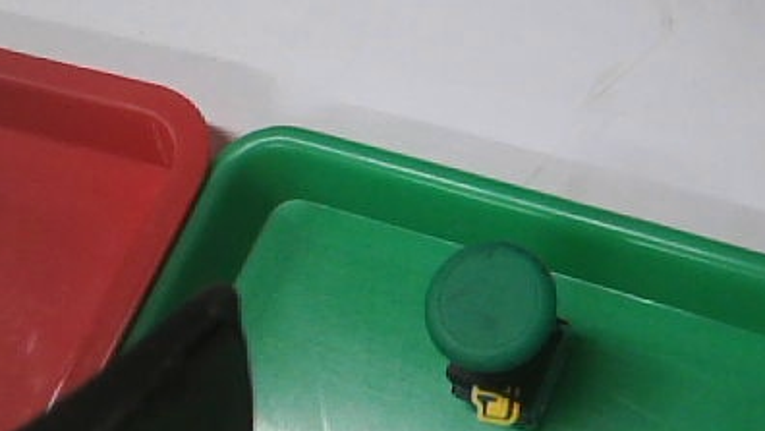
Before the grasp: does the green button @ column 493, row 292 fit within a 2 cm grip aperture?
A) Yes
B) No
B)

How far is the green button @ column 493, row 292 from me, looking through this camera?
A) 84.2 cm
B) 39.5 cm
C) 57.7 cm
D) 27.1 cm
D)

Measure the straight-line distance from the green button @ column 493, row 292 to the red tray @ column 72, row 167.
A) 13.1 cm
B) 22.0 cm
B)

So how far away from us is the red tray @ column 72, row 167 in this picture?
A) 39.7 cm
B) 74.1 cm
C) 138.1 cm
A)

